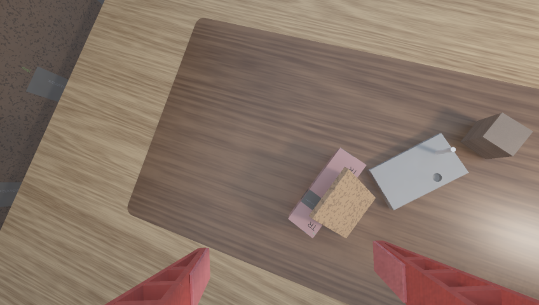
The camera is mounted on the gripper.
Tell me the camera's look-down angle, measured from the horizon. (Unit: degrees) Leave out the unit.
79
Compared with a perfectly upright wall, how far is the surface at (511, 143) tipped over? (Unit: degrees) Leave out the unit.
90
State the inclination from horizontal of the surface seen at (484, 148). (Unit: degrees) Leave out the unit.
90
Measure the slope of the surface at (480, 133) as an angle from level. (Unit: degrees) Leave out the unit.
90
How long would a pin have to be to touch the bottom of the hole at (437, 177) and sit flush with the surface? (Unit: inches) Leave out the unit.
0.2
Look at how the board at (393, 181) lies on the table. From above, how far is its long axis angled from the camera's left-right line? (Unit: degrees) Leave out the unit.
28
